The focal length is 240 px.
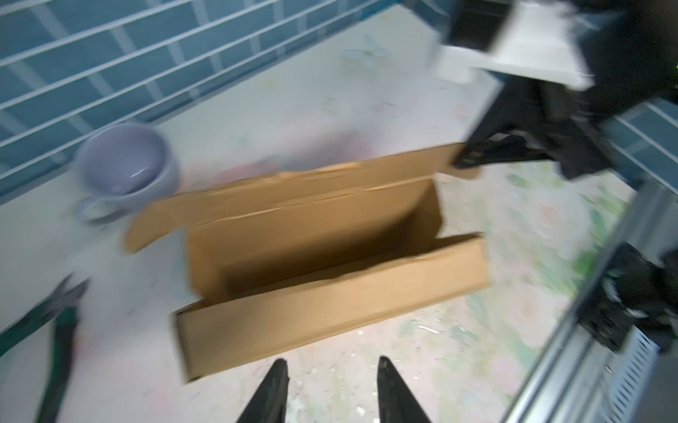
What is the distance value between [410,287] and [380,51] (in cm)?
58.4

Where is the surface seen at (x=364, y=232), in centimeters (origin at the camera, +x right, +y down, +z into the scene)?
(4.6, 0.2, 31.5)

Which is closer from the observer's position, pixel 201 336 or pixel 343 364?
pixel 201 336

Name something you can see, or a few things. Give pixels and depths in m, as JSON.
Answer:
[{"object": "lilac cup", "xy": [126, 165], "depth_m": 0.361}]

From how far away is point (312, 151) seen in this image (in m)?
0.458

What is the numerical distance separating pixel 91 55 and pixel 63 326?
35.9cm

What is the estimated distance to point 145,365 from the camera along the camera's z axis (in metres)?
0.317

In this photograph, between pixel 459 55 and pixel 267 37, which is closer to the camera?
pixel 459 55

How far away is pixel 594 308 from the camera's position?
15.72 inches

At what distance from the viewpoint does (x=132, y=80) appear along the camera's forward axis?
0.403m

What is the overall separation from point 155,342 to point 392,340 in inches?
13.17

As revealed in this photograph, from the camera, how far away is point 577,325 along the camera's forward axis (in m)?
0.395

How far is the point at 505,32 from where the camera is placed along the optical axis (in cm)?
14.3

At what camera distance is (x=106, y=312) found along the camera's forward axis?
332mm

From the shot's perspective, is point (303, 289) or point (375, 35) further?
point (375, 35)

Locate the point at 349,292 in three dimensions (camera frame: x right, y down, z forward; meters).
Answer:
(0.016, 0.048, 0.200)

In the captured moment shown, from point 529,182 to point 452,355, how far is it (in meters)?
0.372

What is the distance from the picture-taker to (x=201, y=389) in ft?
1.027
